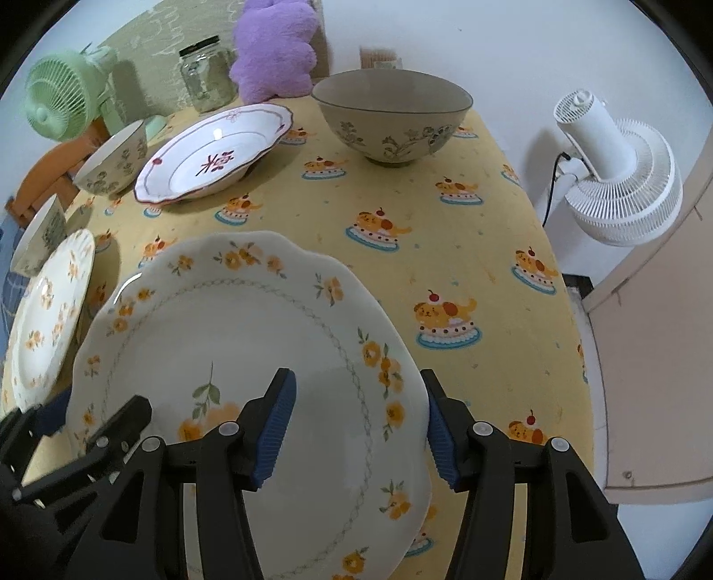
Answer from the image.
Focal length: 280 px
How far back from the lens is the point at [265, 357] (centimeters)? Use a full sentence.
The point at [265, 357] appears at a camera distance of 14 centimeters.
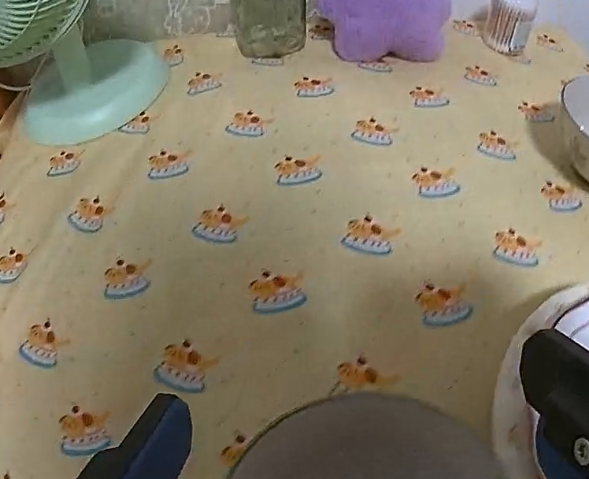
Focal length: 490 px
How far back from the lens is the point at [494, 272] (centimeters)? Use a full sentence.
The point at [494, 272] appears at a camera distance of 34 centimeters.
